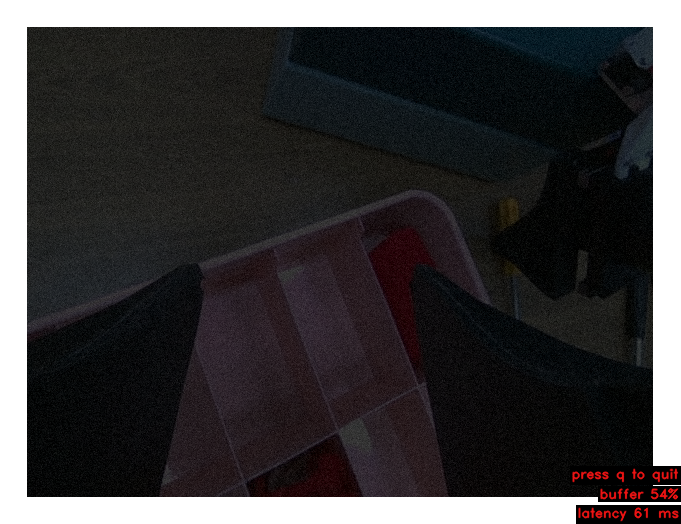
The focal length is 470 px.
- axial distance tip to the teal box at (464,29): 0.163 m
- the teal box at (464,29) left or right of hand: Right
